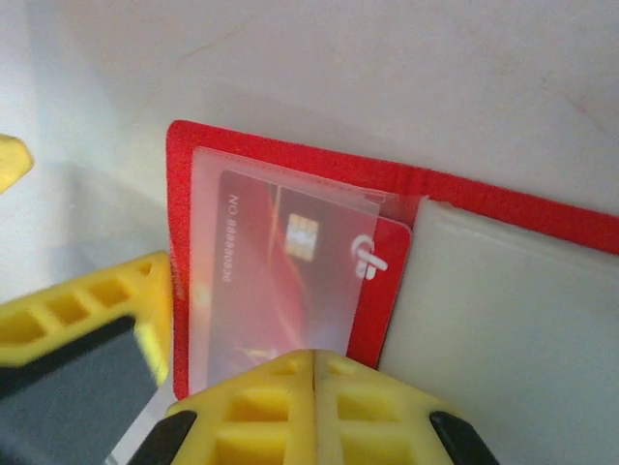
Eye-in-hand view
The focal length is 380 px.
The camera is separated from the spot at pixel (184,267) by thirteen centimetres.
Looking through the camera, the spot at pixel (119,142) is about sixteen centimetres away.
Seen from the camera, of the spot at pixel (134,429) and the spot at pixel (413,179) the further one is the spot at pixel (134,429).
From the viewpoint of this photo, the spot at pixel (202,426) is six centimetres away.
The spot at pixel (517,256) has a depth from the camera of eight centimetres.
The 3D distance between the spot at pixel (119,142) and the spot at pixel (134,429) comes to sixteen centimetres.
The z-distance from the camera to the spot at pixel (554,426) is eight centimetres.
